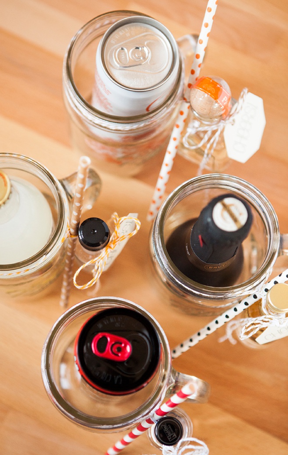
(1) What would you say the width of the aluminum soda can at (135, 67) is?
1: 0.072 metres
2: 0.135 metres
Solution: 1
(2) gripper aperture needed for the champagne bottle at (212, 242)?
1: 0.135 metres
2: 0.063 metres
Solution: 2
(3) What does the glass mason jar with handle at (111, 365) measure across?
1: 0.022 metres
2: 0.043 metres
3: 0.011 metres
4: 0.086 metres
Solution: 4
(4) How much is the width of the red and black can at (118, 350)?
1: 0.054 metres
2: 0.038 metres
3: 0.027 metres
4: 0.077 metres
Solution: 1
(5) Find the distance between the champagne bottle at (212, 242) and the camera.
1: 0.403 metres
2: 0.792 metres
Solution: 1
